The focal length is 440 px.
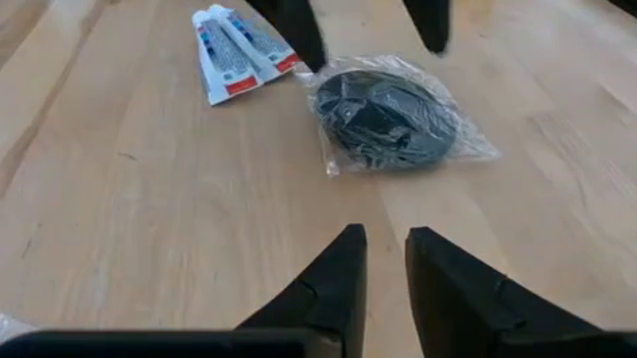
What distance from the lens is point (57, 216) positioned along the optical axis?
212 millimetres

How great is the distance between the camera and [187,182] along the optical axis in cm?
23.0

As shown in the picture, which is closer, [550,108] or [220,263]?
[220,263]

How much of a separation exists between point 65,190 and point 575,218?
25.6 centimetres

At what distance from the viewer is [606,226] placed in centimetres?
21.0

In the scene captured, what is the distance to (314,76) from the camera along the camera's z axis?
0.308 m

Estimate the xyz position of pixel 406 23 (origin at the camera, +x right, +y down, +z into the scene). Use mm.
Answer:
(77, -137, 378)

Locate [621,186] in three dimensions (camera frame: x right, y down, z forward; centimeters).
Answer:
(16.7, 0.4, 23.1)

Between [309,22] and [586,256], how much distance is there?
0.557 ft

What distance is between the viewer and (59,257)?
0.195 m

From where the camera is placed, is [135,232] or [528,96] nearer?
[135,232]

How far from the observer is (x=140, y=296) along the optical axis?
18.2 cm

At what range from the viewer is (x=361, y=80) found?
0.928 feet

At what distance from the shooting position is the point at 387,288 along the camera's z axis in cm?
18.4

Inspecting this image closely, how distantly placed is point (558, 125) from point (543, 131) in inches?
0.51

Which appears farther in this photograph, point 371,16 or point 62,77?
point 371,16

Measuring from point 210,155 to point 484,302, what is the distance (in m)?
0.201
